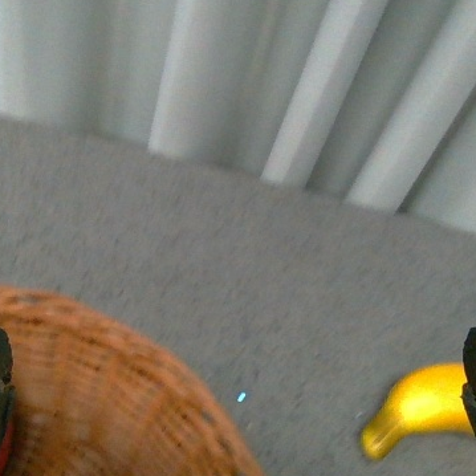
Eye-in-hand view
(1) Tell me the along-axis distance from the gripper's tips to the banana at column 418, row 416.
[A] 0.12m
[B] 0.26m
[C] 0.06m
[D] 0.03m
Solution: A
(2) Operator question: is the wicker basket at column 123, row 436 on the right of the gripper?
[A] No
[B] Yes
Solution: A
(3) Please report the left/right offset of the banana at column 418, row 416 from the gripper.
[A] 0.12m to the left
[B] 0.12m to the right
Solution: B
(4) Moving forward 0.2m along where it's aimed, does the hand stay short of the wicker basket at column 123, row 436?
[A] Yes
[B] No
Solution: B
